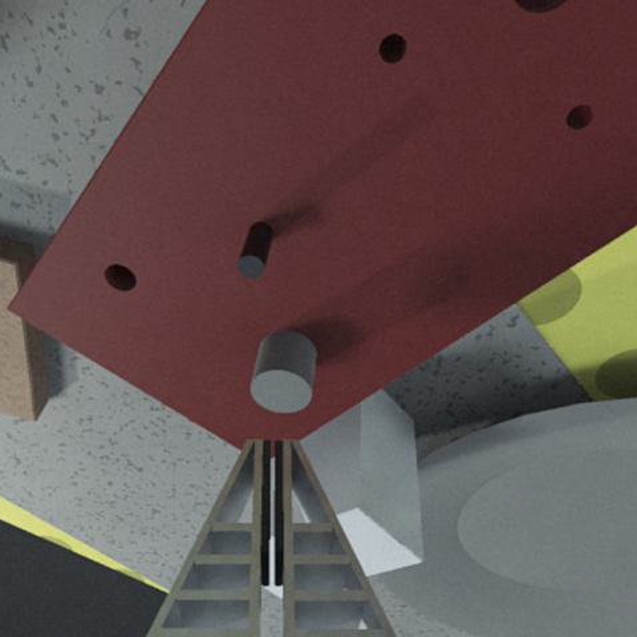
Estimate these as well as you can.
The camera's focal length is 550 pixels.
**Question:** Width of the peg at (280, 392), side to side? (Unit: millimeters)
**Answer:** 17

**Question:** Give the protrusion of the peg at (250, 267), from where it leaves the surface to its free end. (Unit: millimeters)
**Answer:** 16

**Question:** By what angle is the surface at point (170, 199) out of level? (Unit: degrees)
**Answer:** 0

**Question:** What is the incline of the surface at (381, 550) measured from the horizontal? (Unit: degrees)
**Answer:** 0

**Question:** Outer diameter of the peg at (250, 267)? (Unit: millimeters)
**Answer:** 6

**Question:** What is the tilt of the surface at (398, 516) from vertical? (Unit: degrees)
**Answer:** 0

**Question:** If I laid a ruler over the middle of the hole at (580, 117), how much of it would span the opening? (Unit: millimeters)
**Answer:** 5

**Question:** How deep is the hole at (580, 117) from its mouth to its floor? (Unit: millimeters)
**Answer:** 4

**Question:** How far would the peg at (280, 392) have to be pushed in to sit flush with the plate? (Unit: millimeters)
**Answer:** 16

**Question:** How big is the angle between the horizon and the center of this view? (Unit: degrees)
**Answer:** 50

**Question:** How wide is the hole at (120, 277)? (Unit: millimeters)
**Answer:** 9

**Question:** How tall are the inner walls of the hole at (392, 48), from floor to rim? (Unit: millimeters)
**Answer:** 8

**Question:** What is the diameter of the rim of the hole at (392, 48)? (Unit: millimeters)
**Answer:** 5

